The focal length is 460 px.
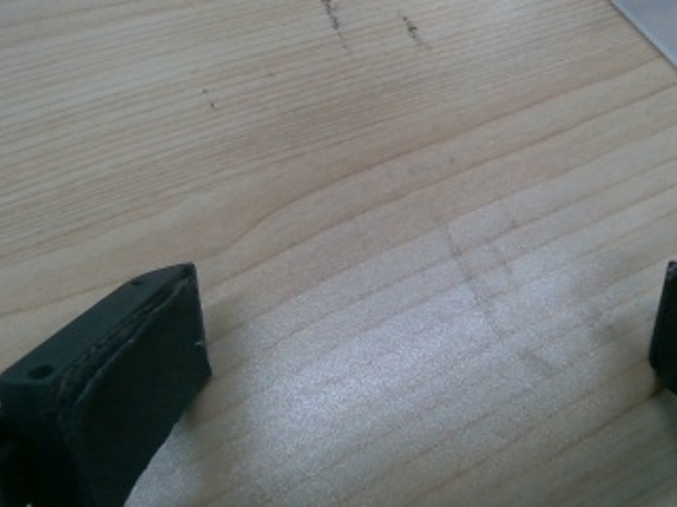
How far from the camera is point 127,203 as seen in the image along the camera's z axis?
0.389ft

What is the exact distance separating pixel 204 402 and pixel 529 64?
0.123 metres

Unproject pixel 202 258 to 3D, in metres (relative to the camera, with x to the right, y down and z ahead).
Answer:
(-0.031, 0.001, 0.110)

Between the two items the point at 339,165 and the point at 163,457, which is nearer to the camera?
the point at 163,457

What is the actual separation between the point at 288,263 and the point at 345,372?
2.9cm

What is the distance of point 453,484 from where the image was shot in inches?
3.33

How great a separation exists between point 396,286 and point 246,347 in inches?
1.38

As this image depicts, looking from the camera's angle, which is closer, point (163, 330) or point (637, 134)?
point (163, 330)

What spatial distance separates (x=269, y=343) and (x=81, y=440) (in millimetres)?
45

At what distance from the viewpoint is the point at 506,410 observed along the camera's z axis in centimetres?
8.9

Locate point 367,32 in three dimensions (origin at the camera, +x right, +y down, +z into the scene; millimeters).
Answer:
(9, -67, 138)

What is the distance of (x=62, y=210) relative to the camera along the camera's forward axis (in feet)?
0.392

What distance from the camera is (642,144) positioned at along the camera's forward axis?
0.113m

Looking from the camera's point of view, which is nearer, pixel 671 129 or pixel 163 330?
pixel 163 330

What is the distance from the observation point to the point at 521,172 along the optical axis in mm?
112

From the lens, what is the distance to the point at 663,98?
0.389ft

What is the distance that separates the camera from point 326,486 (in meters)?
0.087
